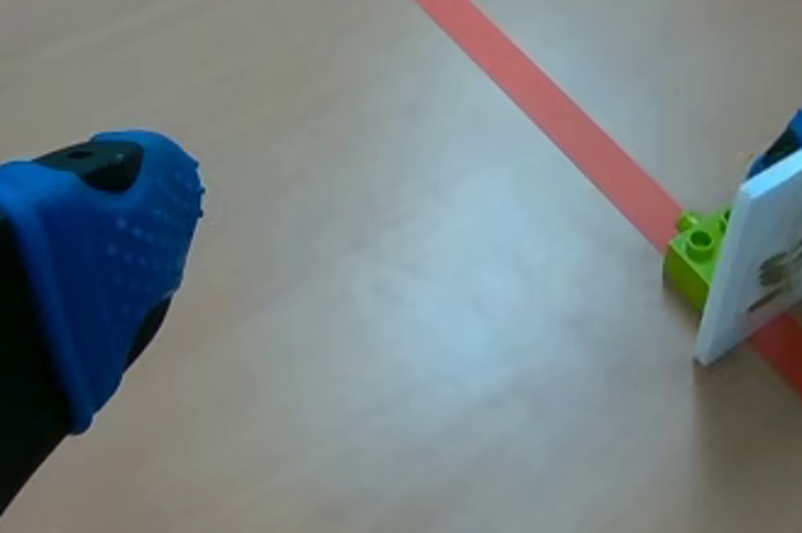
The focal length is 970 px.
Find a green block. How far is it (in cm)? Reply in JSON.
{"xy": [700, 233], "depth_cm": 33.8}
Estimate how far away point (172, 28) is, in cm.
41.6
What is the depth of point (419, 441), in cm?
30.9
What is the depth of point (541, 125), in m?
0.385
